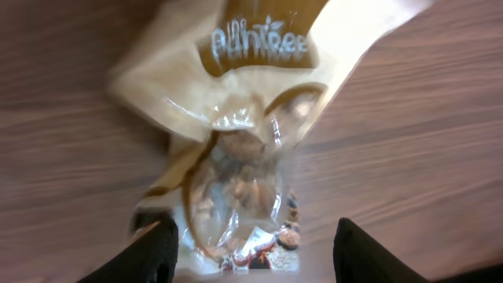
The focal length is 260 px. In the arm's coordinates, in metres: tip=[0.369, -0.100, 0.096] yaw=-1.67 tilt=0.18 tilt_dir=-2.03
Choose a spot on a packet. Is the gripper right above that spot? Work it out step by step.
Packet: at (233, 73)
Where the gripper would land: (237, 165)
Gap right in the picture ≈ 0.001 m
Gap up in the picture ≈ 0.042 m
Picture right, in the arm's axes = (cos(yaw), sin(yaw)) = (cos(-1.67), sin(-1.67)) = (-0.099, -0.995)
Picture up, in the arm's axes = (-sin(yaw), cos(yaw)) = (0.995, -0.099)
Move = gap right × picture right + gap up × picture up = 0.001 × (-0.099, -0.995) + 0.042 × (0.995, -0.099) = (0.042, -0.005) m
Target = tip + move = (0.369, -0.100) + (0.042, -0.005) = (0.411, -0.105) m
Distance to move = √(0.042² + (-0.005)²) = 0.042 m
Lined up (within 0.02 m)? 0.042 ≥ 0.02, so no
